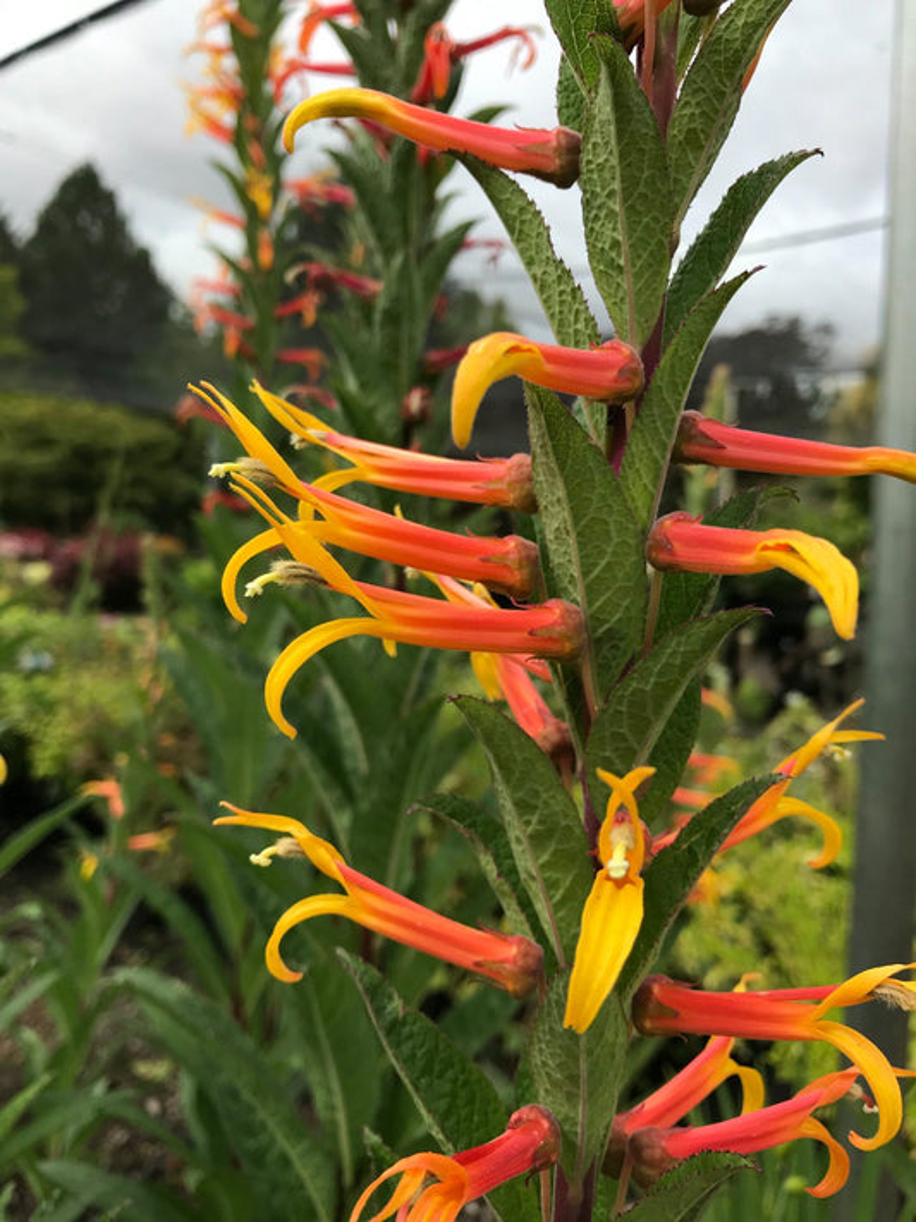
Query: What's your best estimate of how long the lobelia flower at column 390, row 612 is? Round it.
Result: 4 centimeters
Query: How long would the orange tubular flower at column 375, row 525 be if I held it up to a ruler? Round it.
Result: 4 centimeters
